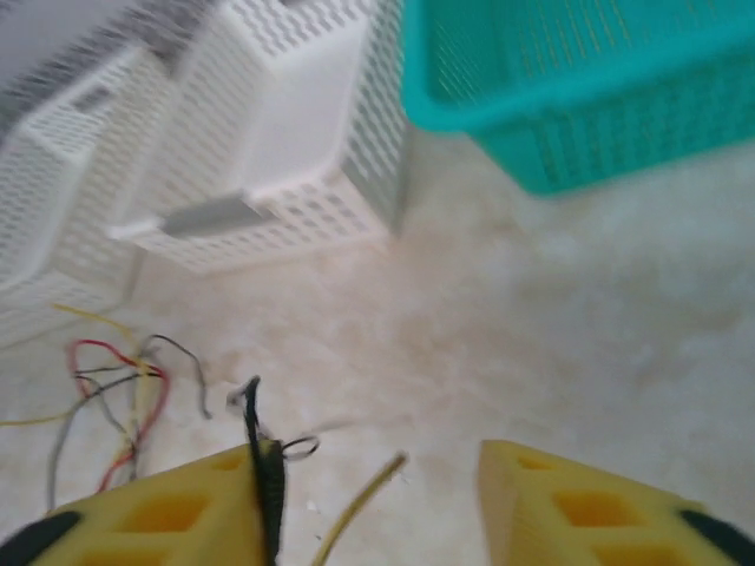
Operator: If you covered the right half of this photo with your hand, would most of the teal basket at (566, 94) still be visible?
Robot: No.
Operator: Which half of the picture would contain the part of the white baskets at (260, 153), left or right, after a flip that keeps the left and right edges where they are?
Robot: Left.
